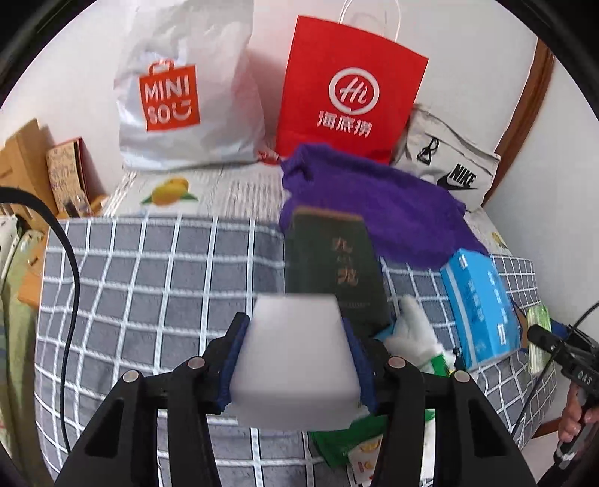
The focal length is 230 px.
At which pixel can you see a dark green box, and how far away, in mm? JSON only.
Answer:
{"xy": [333, 274], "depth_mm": 182}

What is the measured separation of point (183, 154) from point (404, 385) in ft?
1.214

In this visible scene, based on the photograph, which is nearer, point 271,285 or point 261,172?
point 271,285

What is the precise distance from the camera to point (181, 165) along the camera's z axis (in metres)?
0.311

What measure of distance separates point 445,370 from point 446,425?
13.1 cm

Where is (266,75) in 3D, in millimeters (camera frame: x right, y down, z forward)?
(-61, -388, 364)

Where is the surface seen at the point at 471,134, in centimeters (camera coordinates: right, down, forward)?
(45.4, -32.5, 39.6)

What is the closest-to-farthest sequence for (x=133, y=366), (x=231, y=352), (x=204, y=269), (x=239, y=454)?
(x=231, y=352), (x=239, y=454), (x=133, y=366), (x=204, y=269)

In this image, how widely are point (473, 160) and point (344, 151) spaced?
328 mm

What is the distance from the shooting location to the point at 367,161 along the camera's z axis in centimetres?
39.0

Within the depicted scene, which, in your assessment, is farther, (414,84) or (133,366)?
(414,84)

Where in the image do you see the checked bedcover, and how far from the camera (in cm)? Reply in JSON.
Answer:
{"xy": [142, 285], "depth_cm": 19.9}

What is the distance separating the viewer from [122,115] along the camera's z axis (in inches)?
8.53

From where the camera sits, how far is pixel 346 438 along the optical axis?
0.431 feet

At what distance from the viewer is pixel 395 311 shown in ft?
0.805

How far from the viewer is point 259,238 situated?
251 mm

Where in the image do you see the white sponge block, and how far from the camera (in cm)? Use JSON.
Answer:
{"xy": [296, 360], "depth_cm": 9.1}

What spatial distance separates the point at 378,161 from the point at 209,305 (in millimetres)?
394

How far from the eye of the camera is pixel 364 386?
74mm

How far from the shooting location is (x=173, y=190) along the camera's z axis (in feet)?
0.964
